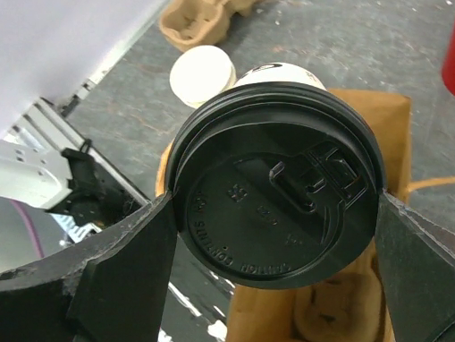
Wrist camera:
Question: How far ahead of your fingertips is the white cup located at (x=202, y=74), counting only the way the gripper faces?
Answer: Roughly 34.4 cm.

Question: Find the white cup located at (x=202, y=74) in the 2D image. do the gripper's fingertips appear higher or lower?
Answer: Lower.

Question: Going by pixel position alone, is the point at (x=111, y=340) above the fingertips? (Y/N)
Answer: N.

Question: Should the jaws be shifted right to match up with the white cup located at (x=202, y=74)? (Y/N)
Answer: N.

